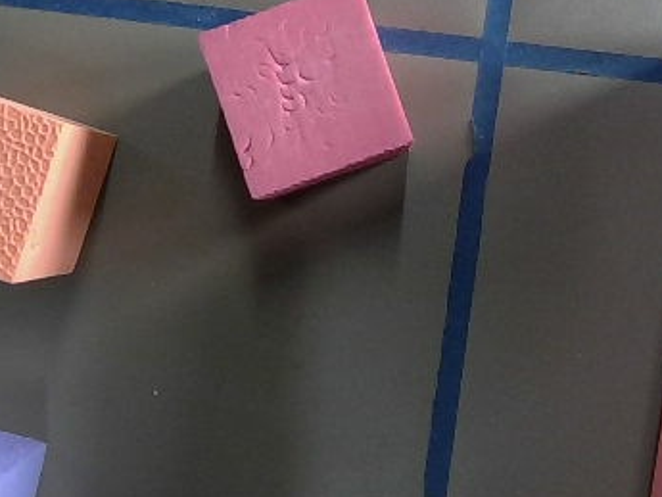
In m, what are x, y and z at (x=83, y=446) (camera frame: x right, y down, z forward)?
(-0.103, 0.082, 0.377)

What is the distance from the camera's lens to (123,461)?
1.233 ft

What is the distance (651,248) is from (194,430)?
0.656ft

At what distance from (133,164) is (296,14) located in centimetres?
10.7

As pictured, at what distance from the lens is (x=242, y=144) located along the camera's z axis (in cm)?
30.7

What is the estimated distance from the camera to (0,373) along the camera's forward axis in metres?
0.377

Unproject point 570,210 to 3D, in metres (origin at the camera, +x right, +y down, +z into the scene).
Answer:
(0.097, -0.016, 0.358)

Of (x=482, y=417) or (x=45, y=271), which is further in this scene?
(x=482, y=417)

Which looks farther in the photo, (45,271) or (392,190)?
(392,190)

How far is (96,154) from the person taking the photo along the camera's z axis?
0.351 meters

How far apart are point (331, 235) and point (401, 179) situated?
0.037 meters

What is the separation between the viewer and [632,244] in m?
0.358

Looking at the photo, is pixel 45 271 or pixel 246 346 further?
pixel 246 346

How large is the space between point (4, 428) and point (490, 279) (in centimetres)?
21.2

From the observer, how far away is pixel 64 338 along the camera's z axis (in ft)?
1.229

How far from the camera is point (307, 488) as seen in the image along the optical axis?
0.371 metres

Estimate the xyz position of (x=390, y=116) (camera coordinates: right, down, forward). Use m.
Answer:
(0.021, -0.046, 0.304)

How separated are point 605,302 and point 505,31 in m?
0.116

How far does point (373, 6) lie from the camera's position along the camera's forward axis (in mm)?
359

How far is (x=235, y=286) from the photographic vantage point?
369mm

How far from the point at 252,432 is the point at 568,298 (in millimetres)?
140
